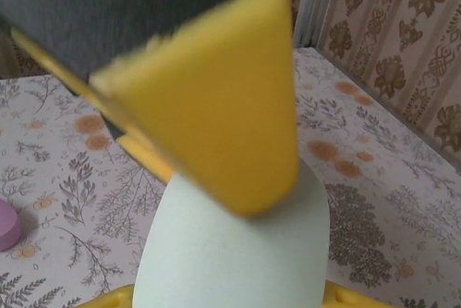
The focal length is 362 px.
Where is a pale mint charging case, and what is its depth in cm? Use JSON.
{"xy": [231, 277], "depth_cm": 7.6}
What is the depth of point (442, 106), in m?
0.516
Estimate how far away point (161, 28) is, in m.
0.050
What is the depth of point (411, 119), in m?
0.569
